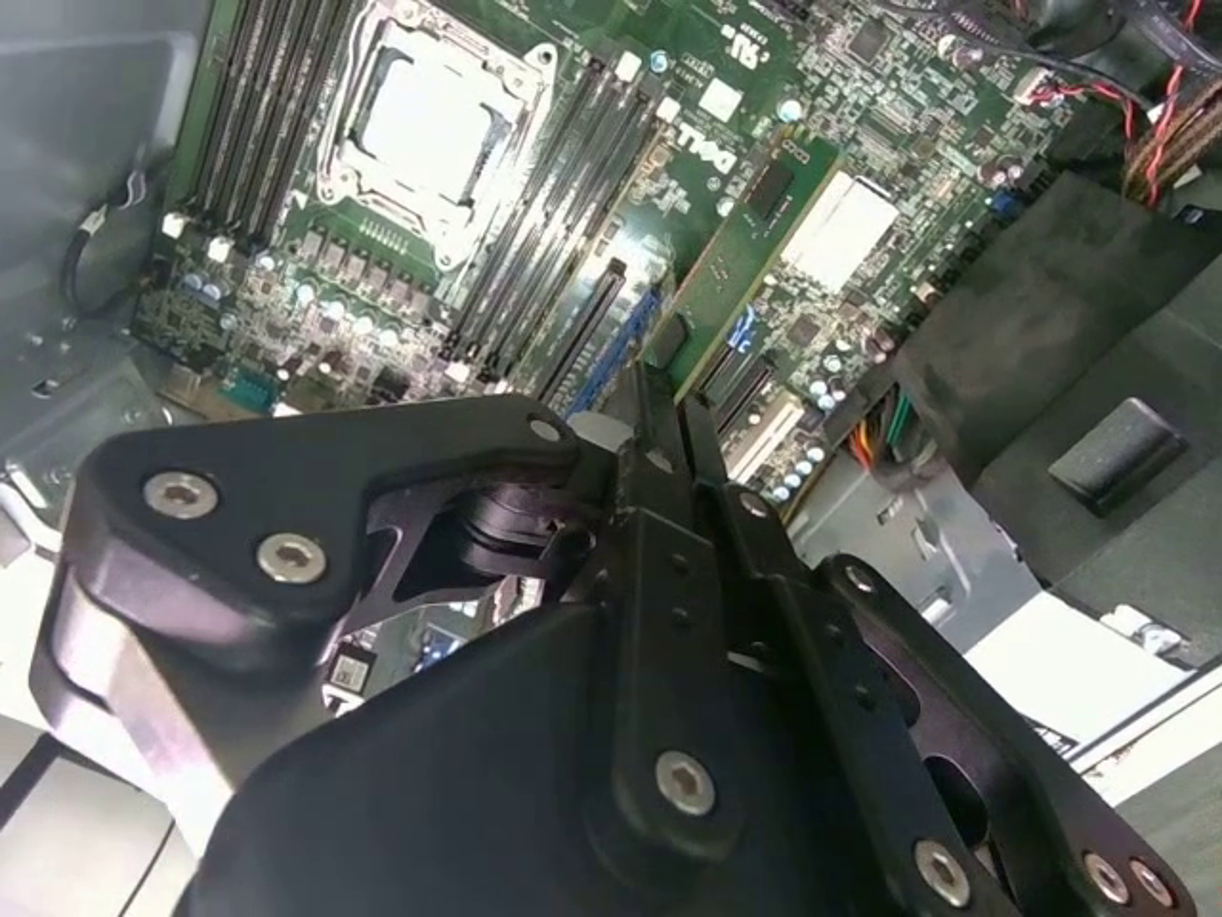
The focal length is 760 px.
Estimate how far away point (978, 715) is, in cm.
9.7
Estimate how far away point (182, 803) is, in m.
0.067
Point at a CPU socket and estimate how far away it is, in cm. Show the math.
Location: (430, 134)
Edges: (335, 105), (524, 166)
Apparent span = sqrt((524 - 335)**2 + (166 - 105)**2) = 199 px
Real span ~ 7.9 cm
Distance = focal length * real span / apparent span = 760 * 7.9 / 199 = 30.2 cm
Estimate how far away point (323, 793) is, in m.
0.056
